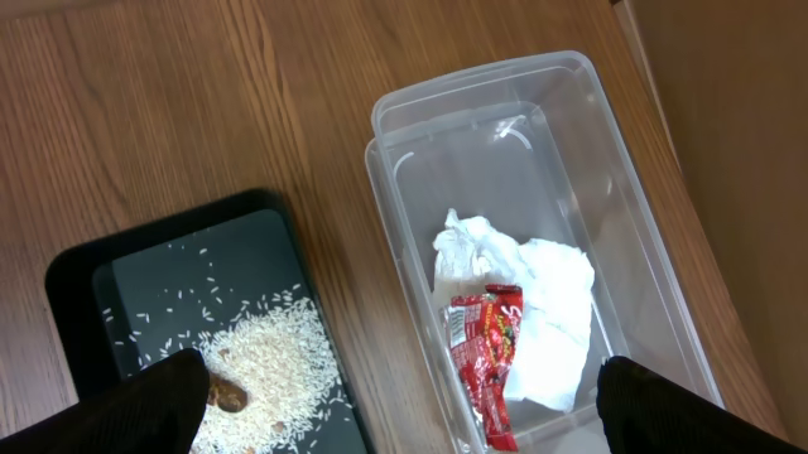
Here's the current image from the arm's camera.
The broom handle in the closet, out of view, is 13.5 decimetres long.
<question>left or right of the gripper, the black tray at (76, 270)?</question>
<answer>Left</answer>
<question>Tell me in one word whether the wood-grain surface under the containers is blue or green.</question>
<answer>Brown</answer>
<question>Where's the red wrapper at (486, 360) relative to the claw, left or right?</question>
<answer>Right</answer>
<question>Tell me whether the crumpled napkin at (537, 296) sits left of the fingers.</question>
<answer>No</answer>
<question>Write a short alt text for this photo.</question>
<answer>Two open containers sit on a wooden surface, one dark with white grains and one clear with a wrapper and crumpled tissue.</answer>
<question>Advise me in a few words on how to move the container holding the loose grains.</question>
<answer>Keep it level to avoid spilling.</answer>
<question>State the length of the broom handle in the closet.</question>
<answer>The broom handle is 13.5 decimetres long.</answer>
